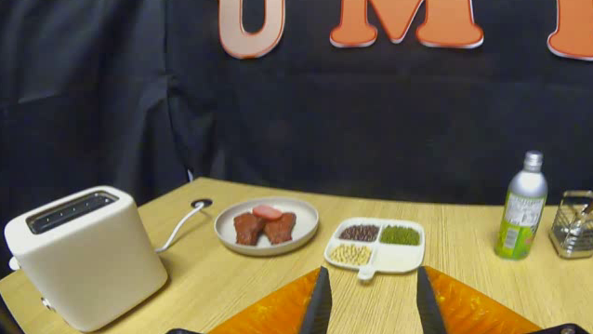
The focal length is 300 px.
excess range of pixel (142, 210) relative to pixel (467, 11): 18.7 centimeters
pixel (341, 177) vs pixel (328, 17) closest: pixel (328, 17)
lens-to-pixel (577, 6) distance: 35.5 centimeters
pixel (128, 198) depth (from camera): 35.9 centimeters
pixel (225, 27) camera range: 87.2 centimeters
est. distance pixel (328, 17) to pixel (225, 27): 37.2 centimeters
